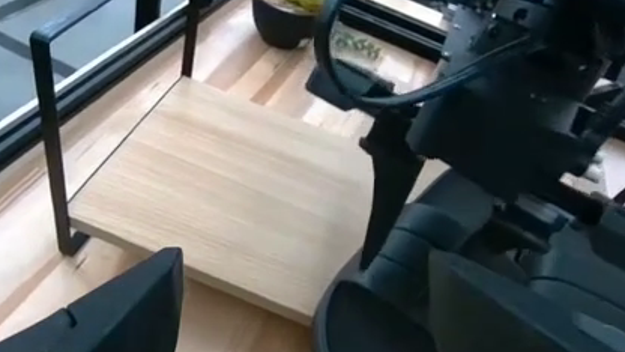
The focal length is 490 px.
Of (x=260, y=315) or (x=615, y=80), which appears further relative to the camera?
(x=260, y=315)

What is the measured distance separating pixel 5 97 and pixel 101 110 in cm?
154.7

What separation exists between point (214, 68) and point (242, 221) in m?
0.273

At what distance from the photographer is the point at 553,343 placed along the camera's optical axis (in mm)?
68

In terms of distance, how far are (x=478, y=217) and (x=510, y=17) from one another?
0.099 m

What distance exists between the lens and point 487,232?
0.263 m

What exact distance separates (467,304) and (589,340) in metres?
0.022

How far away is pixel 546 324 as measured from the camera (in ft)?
0.241

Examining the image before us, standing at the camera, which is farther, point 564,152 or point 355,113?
point 355,113

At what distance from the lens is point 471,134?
8.05 inches

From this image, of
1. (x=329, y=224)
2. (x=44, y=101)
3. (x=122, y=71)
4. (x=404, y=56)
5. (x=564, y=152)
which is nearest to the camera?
(x=564, y=152)

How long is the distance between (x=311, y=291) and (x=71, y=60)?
1963mm

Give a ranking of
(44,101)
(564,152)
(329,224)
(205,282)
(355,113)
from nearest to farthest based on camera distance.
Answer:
1. (564,152)
2. (44,101)
3. (205,282)
4. (329,224)
5. (355,113)

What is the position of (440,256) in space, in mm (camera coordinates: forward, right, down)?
(104, 27, 17)

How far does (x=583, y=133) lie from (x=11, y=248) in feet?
1.186

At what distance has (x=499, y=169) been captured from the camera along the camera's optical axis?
0.205 m

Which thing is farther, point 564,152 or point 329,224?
point 329,224

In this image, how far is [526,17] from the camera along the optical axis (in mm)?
206

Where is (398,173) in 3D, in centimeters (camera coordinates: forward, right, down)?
(26.2, 4.5, -0.1)

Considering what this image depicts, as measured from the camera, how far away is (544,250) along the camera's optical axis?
0.256m

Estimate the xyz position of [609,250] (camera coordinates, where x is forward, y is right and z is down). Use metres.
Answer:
(0.244, 0.142, 0.036)

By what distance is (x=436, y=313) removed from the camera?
0.331 ft

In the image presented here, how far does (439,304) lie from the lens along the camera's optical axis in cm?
10.0
